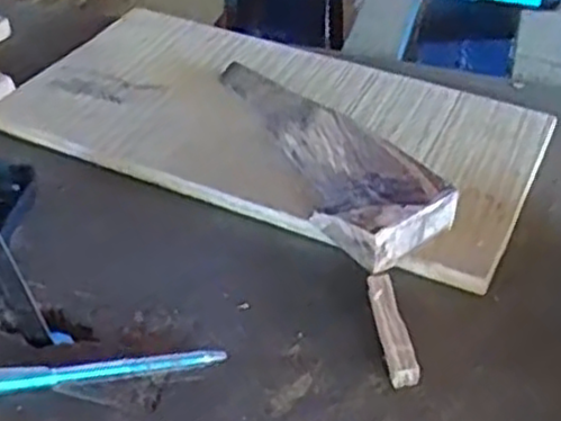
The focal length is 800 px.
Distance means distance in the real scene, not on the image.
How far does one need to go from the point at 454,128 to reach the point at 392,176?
0.097 m

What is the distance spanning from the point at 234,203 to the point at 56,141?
13.4 centimetres

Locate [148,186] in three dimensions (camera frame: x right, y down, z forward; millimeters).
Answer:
(-80, -15, 492)

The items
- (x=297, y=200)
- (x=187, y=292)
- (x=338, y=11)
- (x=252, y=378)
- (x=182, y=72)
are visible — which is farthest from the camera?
(x=338, y=11)

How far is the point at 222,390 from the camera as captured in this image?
38.6cm

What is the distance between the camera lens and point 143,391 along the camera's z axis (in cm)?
38.9

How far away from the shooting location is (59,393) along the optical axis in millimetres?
386

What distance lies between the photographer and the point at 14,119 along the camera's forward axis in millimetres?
541

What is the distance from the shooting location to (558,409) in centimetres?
37.4

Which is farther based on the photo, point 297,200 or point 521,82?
point 521,82

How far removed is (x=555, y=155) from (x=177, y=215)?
0.817 feet

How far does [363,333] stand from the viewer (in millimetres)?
410

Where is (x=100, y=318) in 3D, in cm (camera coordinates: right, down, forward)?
(-9.4, 5.6, 42.5)

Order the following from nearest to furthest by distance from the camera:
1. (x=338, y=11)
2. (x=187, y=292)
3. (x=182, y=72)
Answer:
(x=187, y=292)
(x=182, y=72)
(x=338, y=11)

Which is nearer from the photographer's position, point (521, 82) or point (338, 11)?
point (521, 82)

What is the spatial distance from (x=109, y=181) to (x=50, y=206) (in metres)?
0.038

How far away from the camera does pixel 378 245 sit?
16.18 inches

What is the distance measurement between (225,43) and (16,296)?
10.97 inches

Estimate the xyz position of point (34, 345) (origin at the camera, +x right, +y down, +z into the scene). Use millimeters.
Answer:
(-123, 67, 407)

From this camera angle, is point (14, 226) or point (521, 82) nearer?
point (14, 226)

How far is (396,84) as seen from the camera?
562mm

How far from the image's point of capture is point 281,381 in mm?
390

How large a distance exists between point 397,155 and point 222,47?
0.196 metres
